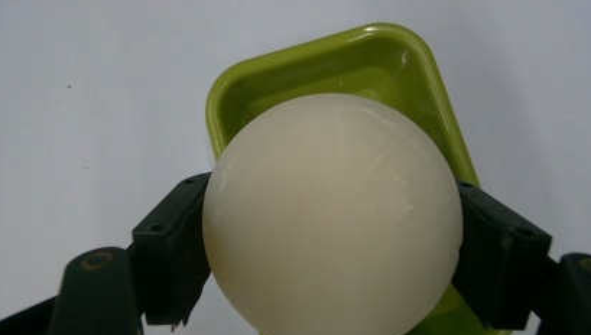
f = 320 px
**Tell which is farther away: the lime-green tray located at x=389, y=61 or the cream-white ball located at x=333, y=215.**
lime-green tray

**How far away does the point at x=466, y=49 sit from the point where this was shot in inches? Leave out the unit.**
6.2

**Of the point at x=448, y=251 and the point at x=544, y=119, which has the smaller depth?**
point at x=448, y=251

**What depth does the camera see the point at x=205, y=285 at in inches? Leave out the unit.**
5.9

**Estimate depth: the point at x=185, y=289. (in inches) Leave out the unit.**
2.8

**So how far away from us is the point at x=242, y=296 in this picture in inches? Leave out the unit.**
3.1

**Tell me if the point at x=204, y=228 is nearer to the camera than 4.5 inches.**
Yes

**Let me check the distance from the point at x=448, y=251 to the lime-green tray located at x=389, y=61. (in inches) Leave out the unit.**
3.5

